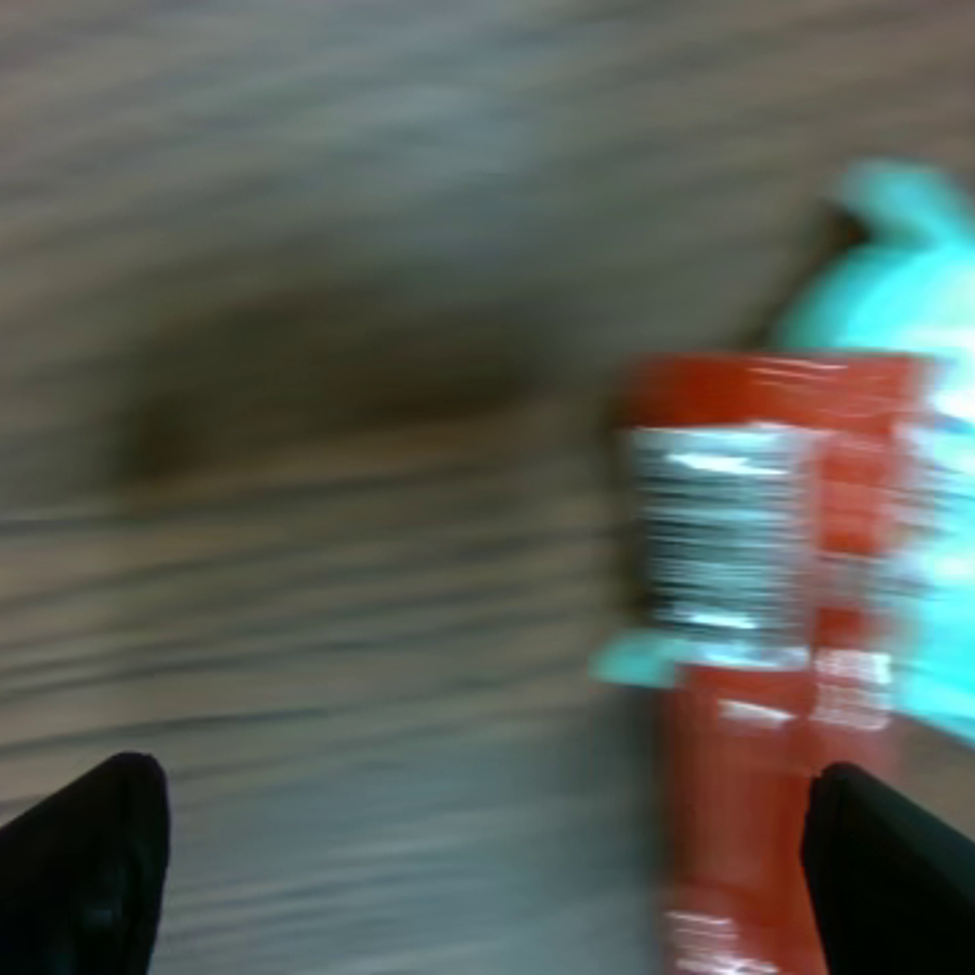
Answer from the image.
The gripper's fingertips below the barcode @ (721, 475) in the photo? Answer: Yes
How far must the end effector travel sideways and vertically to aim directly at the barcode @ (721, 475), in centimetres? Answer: Right by 2.9 cm, then up by 2.6 cm
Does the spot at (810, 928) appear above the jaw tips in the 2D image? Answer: No
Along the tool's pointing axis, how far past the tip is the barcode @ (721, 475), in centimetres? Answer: 2.9 cm
